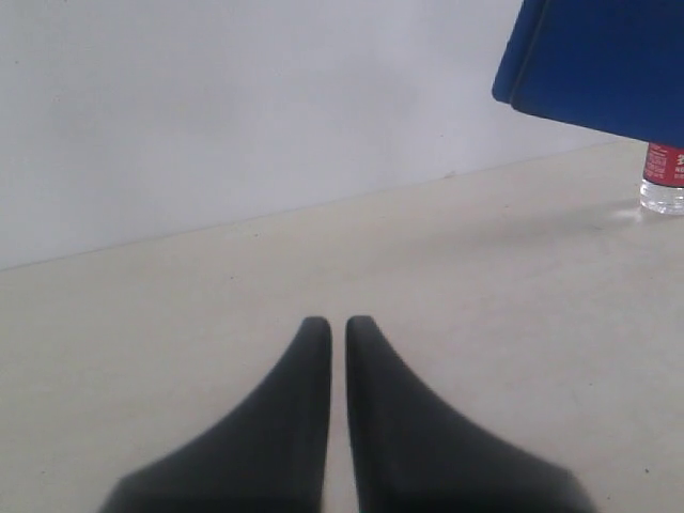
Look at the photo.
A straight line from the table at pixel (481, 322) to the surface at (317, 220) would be 0.271m long.
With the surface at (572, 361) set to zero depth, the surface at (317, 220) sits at 0.253m.
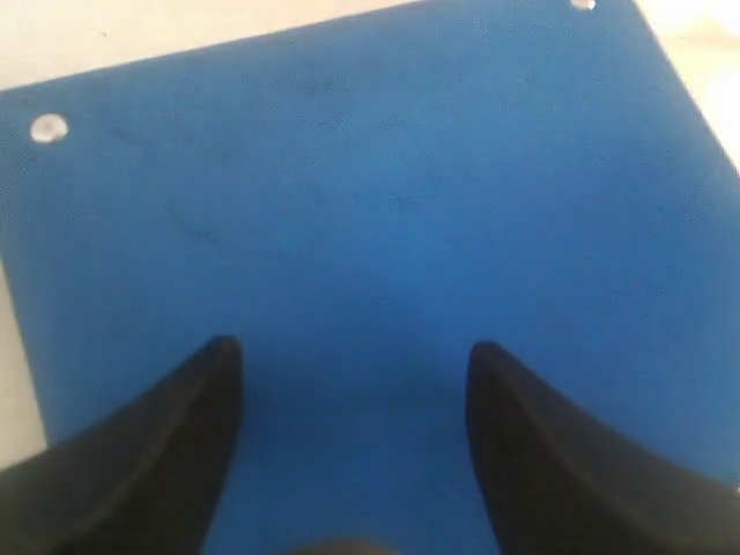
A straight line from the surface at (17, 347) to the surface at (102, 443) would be 0.078m long.
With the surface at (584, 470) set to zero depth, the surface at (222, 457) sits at 0.035m.
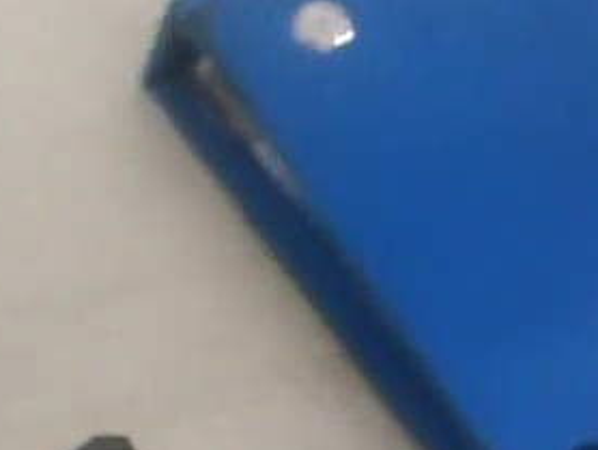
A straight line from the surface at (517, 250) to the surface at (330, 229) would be 0.029m long.
